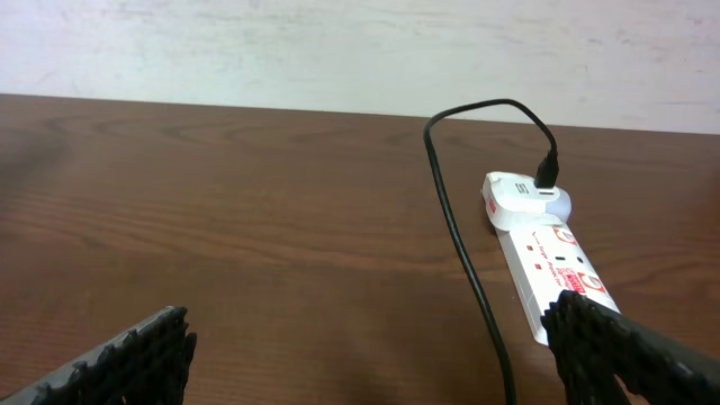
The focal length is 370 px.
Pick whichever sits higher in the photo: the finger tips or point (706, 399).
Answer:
The finger tips.
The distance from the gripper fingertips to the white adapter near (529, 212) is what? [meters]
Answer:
Roughly 0.272m.
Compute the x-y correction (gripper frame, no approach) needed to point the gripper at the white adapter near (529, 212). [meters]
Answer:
0.150m right / 0.071m down.
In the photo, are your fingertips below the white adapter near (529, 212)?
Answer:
Yes.
